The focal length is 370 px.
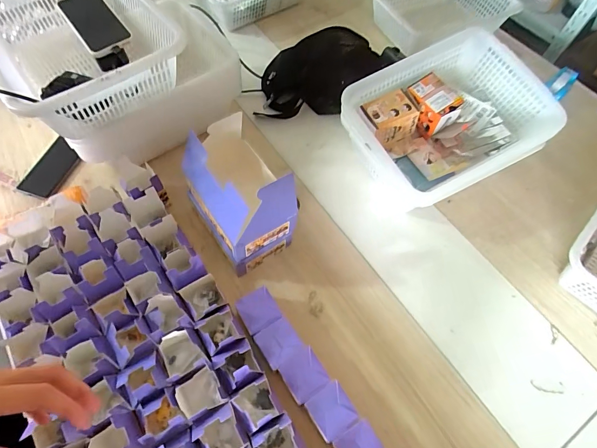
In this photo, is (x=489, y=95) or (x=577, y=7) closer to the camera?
(x=489, y=95)

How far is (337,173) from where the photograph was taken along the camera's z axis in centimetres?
77.9

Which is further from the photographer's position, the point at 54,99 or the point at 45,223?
the point at 45,223

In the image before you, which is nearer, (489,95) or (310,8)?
(489,95)

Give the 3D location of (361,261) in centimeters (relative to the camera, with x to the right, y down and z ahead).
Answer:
(11.6, 7.0, 68.8)

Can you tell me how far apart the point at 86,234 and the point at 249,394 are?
37.9cm

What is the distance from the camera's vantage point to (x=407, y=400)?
597mm

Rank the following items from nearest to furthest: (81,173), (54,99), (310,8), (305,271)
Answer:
(54,99) → (305,271) → (81,173) → (310,8)

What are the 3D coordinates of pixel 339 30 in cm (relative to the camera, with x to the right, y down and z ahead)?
(10.0, -47.3, 89.6)

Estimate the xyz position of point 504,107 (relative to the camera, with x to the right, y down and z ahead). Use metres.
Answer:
(0.435, -0.247, 0.787)

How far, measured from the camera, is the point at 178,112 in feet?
2.354

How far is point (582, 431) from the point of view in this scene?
1.943ft

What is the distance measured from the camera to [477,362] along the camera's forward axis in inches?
24.92

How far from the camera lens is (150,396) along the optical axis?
0.517 meters

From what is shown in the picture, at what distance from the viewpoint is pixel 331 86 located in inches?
37.77

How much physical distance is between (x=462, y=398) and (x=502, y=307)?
0.181 m

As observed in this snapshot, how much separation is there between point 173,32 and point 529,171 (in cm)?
82.1

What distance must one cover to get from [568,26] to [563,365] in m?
1.272

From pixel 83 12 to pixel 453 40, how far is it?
704 millimetres

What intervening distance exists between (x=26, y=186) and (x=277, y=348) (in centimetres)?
59.3

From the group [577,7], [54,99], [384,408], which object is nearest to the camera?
[54,99]

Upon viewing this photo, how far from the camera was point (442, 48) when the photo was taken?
744 millimetres

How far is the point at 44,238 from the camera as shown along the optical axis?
626 mm
